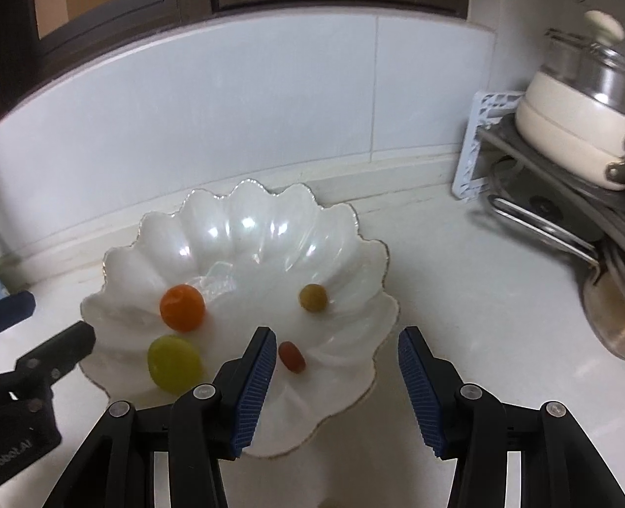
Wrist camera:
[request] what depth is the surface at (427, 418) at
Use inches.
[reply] ~2.9 inches
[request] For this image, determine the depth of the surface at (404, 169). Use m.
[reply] ~0.400 metres
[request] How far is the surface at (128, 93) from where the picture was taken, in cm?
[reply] ~24.7 centimetres
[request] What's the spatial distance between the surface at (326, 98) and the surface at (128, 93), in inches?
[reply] ~8.9 inches
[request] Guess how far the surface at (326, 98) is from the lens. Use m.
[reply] ~0.318 metres
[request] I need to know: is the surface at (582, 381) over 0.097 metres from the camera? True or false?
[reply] True
